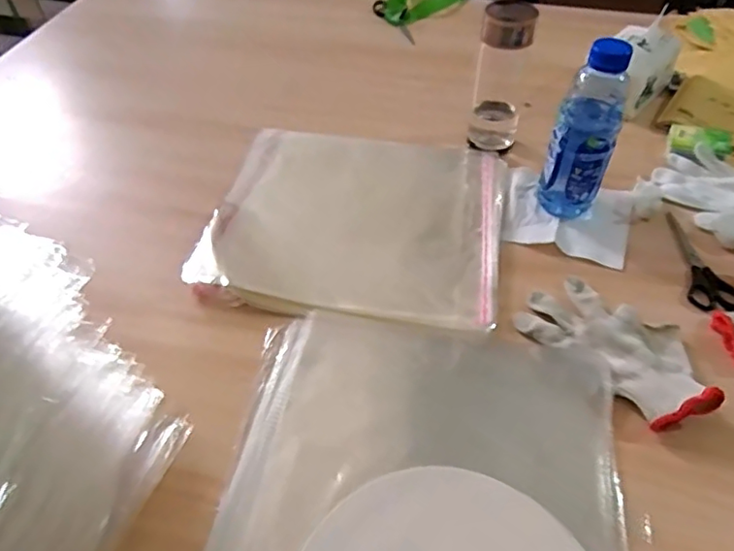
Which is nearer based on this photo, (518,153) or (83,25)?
(518,153)

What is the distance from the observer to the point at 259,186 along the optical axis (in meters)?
0.720

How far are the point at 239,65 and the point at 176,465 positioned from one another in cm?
61.5

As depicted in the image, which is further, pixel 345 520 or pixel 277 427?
pixel 277 427

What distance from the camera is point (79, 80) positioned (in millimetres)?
1106

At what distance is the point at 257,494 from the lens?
1.538ft

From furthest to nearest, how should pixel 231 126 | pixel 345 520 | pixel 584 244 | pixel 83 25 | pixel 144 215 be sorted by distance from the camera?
pixel 83 25 > pixel 231 126 > pixel 144 215 > pixel 584 244 > pixel 345 520

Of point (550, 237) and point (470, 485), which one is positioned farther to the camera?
point (550, 237)

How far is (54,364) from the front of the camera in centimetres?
37.5

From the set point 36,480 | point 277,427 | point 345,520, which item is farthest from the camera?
point 277,427

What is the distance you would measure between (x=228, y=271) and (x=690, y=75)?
775 mm

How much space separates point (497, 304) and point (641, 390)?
0.518 ft

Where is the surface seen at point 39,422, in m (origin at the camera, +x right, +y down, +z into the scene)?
(-0.218, 0.098, 0.372)

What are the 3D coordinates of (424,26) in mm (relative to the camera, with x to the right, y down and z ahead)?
(105, -458, 1032)

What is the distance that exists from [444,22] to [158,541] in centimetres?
96.2

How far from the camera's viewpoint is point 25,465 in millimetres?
368

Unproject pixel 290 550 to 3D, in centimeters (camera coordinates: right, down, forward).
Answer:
(-5.9, 21.2, 43.2)

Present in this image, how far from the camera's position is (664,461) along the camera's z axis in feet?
1.600

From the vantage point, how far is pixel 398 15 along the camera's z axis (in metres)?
1.036

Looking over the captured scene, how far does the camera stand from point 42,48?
103.4cm

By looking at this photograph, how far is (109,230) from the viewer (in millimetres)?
709

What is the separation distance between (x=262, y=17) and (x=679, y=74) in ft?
2.241

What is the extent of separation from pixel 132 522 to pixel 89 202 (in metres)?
0.447
